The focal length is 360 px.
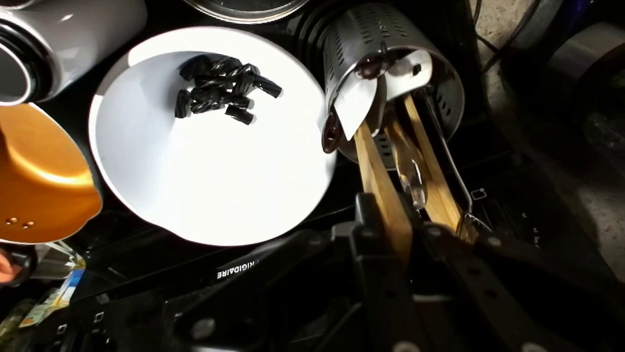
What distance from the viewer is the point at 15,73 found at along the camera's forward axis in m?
0.26

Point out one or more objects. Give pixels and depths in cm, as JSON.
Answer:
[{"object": "wooden spoon", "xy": [379, 170], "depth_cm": 17.6}, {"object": "white bowl", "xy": [210, 186], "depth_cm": 52.9}]

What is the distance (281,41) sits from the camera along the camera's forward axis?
1.494 feet

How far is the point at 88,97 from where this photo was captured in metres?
0.40

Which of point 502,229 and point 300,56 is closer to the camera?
point 502,229

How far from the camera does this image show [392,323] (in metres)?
0.08

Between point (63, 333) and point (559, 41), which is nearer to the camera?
point (559, 41)

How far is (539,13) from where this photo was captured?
455mm

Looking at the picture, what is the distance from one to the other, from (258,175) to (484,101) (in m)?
0.34

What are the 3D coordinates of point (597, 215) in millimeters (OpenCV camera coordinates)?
(370, 52, 471)

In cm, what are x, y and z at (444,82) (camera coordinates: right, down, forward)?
(12.3, -9.0, 34.4)

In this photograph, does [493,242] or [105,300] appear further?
[105,300]

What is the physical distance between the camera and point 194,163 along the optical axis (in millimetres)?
534

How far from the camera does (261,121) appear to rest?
518 millimetres

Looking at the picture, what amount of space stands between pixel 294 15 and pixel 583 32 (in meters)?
0.33

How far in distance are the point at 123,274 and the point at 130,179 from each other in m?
0.27

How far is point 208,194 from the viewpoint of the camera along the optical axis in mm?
522

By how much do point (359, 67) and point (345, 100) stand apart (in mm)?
27
